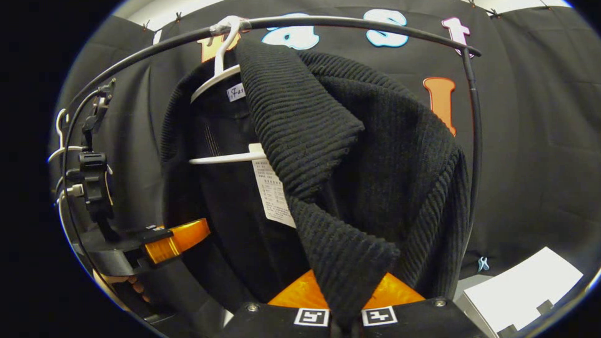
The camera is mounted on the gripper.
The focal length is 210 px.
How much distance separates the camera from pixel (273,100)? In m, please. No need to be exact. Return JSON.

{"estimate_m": 0.11}

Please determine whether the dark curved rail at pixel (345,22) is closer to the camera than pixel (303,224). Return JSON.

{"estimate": false}

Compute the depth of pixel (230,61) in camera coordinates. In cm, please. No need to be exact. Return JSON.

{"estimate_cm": 19}

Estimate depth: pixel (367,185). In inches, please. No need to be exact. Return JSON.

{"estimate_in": 5}

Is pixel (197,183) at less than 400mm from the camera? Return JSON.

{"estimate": true}

